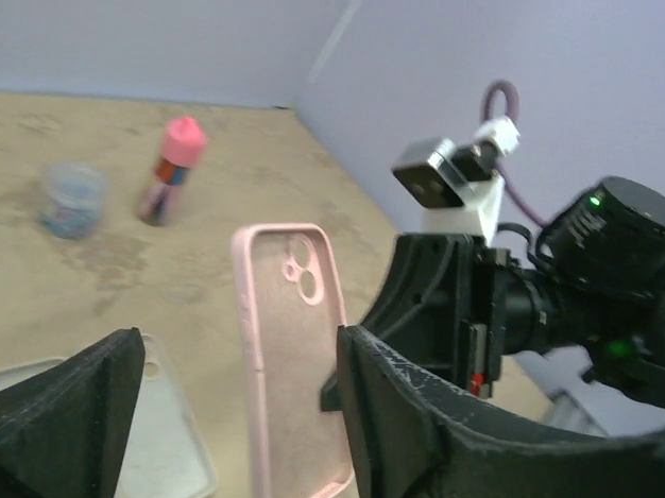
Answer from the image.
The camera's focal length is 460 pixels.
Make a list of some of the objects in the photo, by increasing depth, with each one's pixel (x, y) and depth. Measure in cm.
- clear plastic cup: [74, 192], 43.7 cm
- pink glue stick: [184, 143], 45.7 cm

